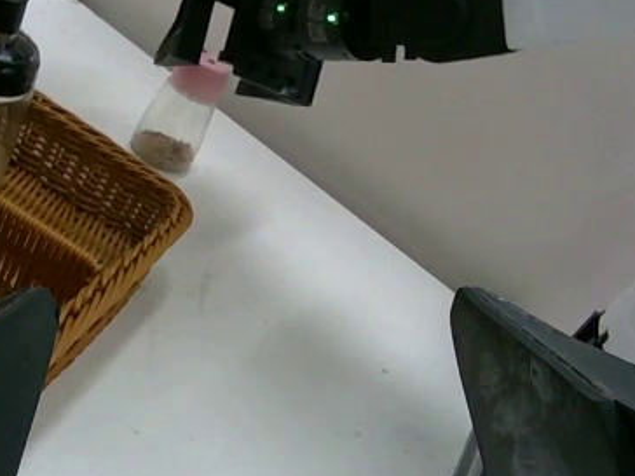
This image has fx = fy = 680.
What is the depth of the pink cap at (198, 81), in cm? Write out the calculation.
Actual size ≈ 3.9 cm
Endpoints: (190, 96), (211, 58)
Size in pixels = √((211 − 190)² + (96 − 58)²) = 43 px
Depth = focal length × actual size / size in pixels = 680 × 3.9 / 43 = 61.7 cm
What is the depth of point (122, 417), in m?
0.39
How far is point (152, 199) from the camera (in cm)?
49.1
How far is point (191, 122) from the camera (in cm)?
63.1
